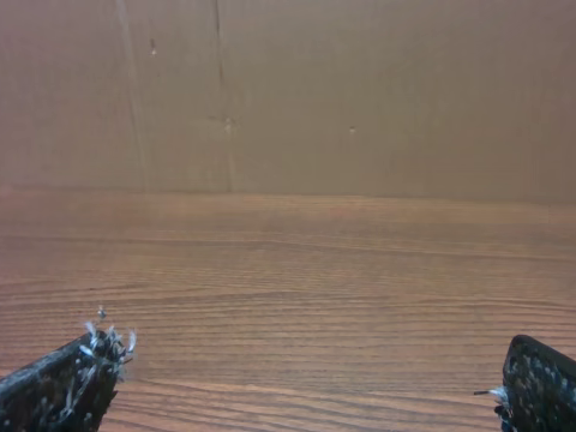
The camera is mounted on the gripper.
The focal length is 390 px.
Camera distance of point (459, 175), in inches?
~23.2 inches
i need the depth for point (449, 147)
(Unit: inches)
~22.6 inches
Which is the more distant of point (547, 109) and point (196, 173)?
point (196, 173)
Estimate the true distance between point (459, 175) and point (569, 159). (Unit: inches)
~6.4 inches
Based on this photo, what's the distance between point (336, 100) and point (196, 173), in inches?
~10.1 inches
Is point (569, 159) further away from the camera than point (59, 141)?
no
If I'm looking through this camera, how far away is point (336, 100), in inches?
~22.3 inches
